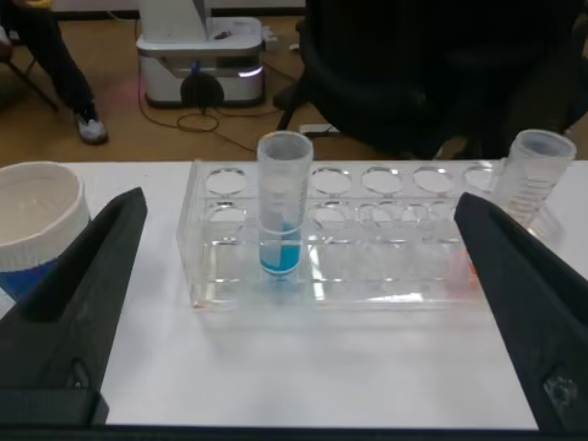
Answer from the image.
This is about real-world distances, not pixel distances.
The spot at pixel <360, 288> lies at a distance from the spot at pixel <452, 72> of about 0.63 m.
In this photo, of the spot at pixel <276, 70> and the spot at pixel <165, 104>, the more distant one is the spot at pixel <276, 70>.
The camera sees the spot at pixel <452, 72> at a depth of 0.77 m.
